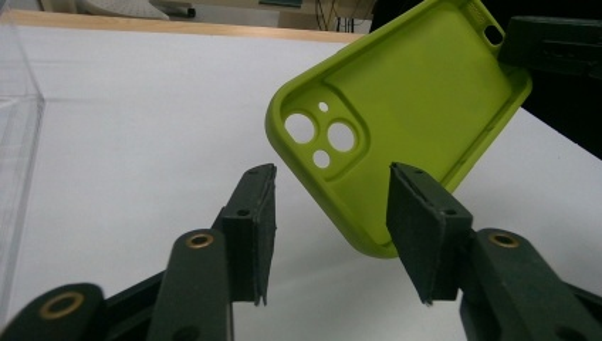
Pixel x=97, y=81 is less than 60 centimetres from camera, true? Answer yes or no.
yes
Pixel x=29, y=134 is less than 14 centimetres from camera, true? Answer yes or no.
no
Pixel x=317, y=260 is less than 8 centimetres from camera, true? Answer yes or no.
no
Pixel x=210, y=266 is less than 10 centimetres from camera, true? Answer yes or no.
yes
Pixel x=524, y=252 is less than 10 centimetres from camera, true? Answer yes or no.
yes
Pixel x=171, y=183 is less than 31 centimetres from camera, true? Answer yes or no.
yes
